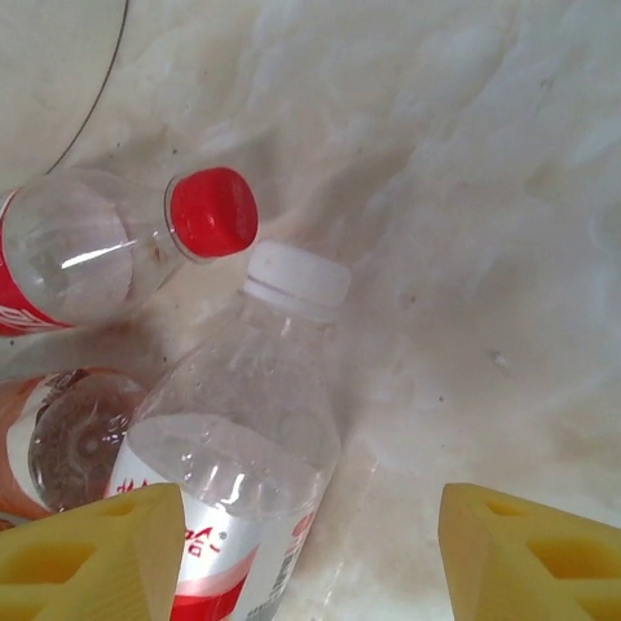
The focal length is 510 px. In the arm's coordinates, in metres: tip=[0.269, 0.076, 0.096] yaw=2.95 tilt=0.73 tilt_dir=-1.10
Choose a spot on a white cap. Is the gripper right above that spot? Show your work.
White cap: pixel (293, 278)
Going straight down, the gripper lands at: (435, 446)
Error right in the image ≈ -0.028 m
Error up in the image ≈ 0.052 m
Image right, in the arm's axes = (cos(yaw), sin(yaw)) = (cos(2.95), sin(2.95)) = (-0.982, 0.190)
Image up, in the arm's axes = (-sin(yaw), cos(yaw)) = (-0.190, -0.982)
Move = error right * image right + error up * image up = -0.028 * (-0.982, 0.190) + 0.052 * (-0.190, -0.982) = (0.018, -0.056) m
Target = tip + move = (0.269, 0.076) + (0.018, -0.056) = (0.287, 0.020) m
Length of the move = sqrt(0.018^2 + (-0.056)^2) = 0.059 m
Lined up (within 0.02 m)? 0.059 >= 0.02, so no
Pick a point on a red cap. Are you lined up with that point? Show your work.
Red cap: pixel (212, 207)
Going straight down, the gripper lands at: (435, 446)
Error right in the image ≈ -0.059 m
Error up in the image ≈ 0.078 m
Image right, in the arm's axes = (cos(yaw), sin(yaw)) = (cos(2.95), sin(2.95)) = (-0.982, 0.190)
Image up, in the arm's axes = (-sin(yaw), cos(yaw)) = (-0.190, -0.982)
Move = error right * image right + error up * image up = -0.059 * (-0.982, 0.190) + 0.078 * (-0.190, -0.982) = (0.043, -0.088) m
Target = tip + move = (0.269, 0.076) + (0.043, -0.088) = (0.312, -0.012) m
Length of the move = sqrt(0.043^2 + (-0.088)^2) = 0.098 m
Lined up (within 0.02 m)? 0.098 >= 0.02, so no
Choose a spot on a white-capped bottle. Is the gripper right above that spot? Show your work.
White-capped bottle: pixel (236, 427)
Going straight down, the gripper lands at: (435, 446)
Error right in the image ≈ -0.044 m
Error up in the image ≈ 0.010 m
Image right, in the arm's axes = (cos(yaw), sin(yaw)) = (cos(2.95), sin(2.95)) = (-0.982, 0.190)
Image up, in the arm's axes = (-sin(yaw), cos(yaw)) = (-0.190, -0.982)
Move = error right * image right + error up * image up = -0.044 * (-0.982, 0.190) + 0.010 * (-0.190, -0.982) = (0.041, -0.018) m
Target = tip + move = (0.269, 0.076) + (0.041, -0.018) = (0.310, 0.058) m
Length of the move = sqrt(0.041^2 + (-0.018)^2) = 0.045 m
Lined up (within 0.02 m)? 0.045 >= 0.02, so no
